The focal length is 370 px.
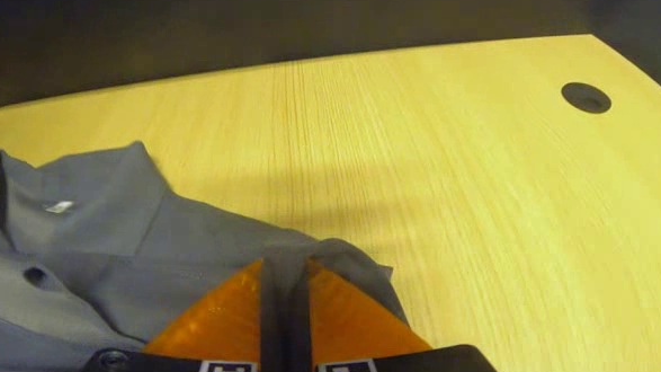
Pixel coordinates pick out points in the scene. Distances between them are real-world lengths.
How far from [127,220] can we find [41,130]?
0.764 ft

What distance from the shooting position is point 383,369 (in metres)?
0.077

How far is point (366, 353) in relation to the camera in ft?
0.303

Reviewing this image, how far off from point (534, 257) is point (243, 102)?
11.32 inches

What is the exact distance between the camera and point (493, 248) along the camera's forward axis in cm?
20.6

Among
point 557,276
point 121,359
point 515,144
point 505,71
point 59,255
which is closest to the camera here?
point 121,359

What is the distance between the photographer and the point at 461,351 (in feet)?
0.266

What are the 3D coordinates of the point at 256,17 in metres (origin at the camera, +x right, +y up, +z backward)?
(-0.067, 0.177, -0.298)

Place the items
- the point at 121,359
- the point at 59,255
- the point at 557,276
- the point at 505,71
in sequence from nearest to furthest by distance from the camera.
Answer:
the point at 121,359, the point at 557,276, the point at 59,255, the point at 505,71

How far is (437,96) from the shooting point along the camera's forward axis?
1.026 feet

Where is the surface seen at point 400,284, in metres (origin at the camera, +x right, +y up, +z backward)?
(0.040, -0.065, -0.198)

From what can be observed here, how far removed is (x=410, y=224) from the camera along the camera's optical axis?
0.741 ft

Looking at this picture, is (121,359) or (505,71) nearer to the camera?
(121,359)

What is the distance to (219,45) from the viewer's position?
32.6 centimetres

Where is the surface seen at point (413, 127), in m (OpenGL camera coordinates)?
(0.069, 0.051, -0.288)

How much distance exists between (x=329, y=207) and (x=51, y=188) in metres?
0.238

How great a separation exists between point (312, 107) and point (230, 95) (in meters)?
0.090

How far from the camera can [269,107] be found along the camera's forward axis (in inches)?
12.59

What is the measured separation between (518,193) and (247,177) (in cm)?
19.7

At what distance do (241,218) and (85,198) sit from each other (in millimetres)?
134

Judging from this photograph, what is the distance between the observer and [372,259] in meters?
0.198

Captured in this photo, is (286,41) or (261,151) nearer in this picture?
(261,151)

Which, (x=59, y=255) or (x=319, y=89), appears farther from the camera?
(x=319, y=89)
